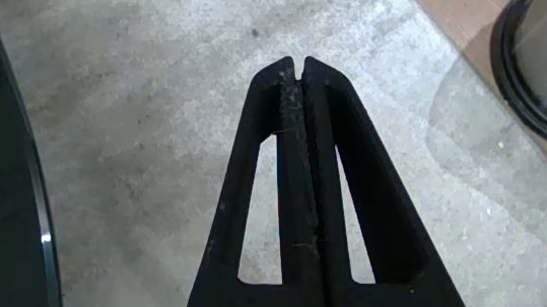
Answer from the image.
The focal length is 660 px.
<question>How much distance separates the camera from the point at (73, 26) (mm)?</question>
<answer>803 millimetres</answer>
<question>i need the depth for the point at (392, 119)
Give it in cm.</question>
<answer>78.2 centimetres</answer>
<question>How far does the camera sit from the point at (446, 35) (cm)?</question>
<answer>81.5 centimetres</answer>
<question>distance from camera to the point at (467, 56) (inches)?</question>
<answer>31.8 inches</answer>
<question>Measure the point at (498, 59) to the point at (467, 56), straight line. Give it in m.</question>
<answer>0.036 metres</answer>
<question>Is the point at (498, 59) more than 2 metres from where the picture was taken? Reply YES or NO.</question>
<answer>NO</answer>
